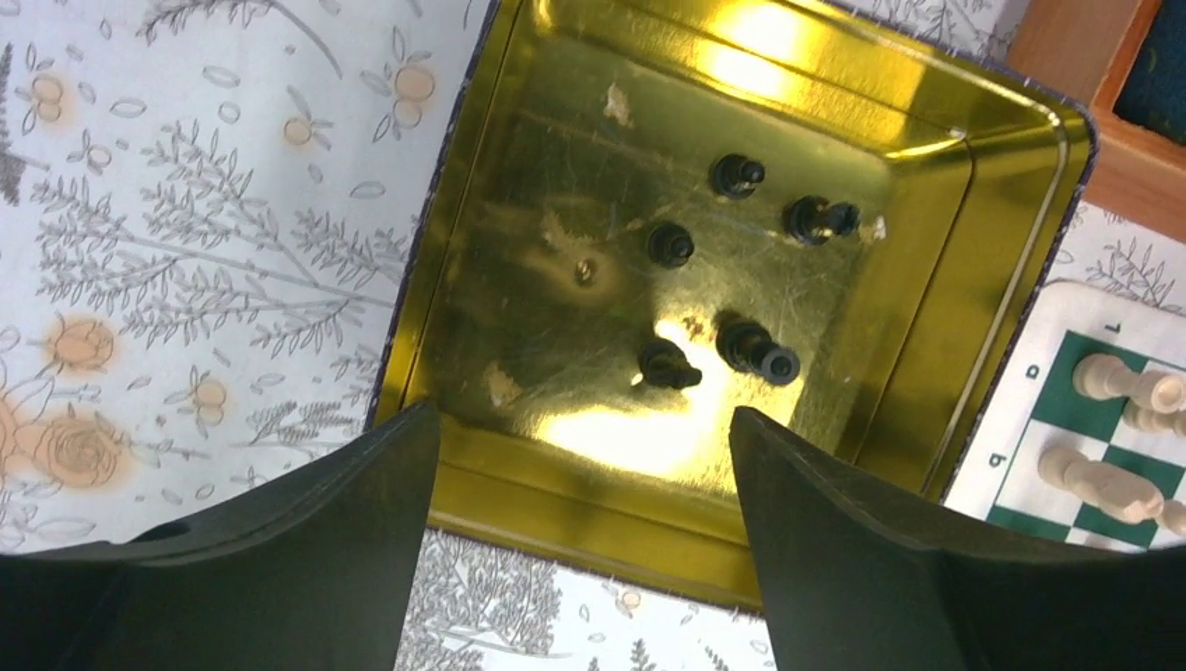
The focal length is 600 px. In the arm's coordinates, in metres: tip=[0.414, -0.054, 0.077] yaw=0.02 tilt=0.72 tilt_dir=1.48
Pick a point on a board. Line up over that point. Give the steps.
Board: pixel (1084, 322)
Where the gripper would land: (572, 366)
Error right in the picture ≈ 0.197 m
Error up in the picture ≈ 0.014 m
Picture right, in the arm's axes = (cos(yaw), sin(yaw)) = (cos(0.02), sin(0.02)) = (1.000, 0.020)
Picture up, in the arm's axes = (-sin(yaw), cos(yaw)) = (-0.020, 1.000)
Move = error right × picture right + error up × picture up = 0.197 × (1.000, 0.020) + 0.014 × (-0.020, 1.000) = (0.197, 0.018) m
Target = tip + move = (0.414, -0.054) + (0.197, 0.018) = (0.611, -0.036) m
Distance to move = √(0.197² + 0.018²) = 0.198 m
Lined up before moving (within 0.02 m)? 0.198 ≥ 0.02, so no
